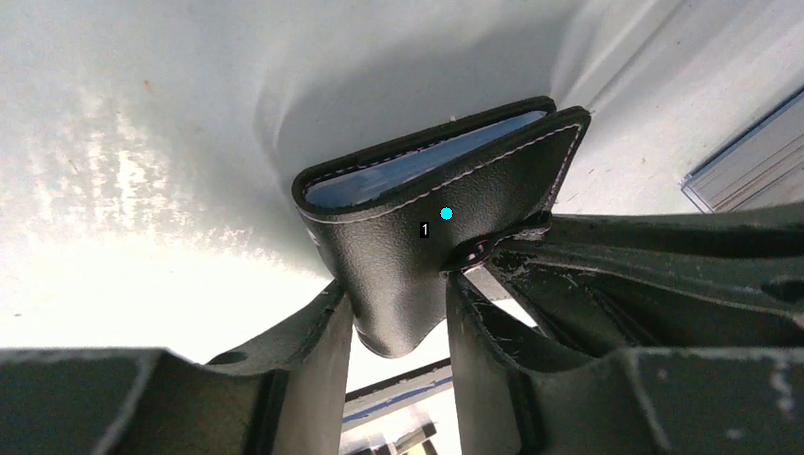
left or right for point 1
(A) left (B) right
B
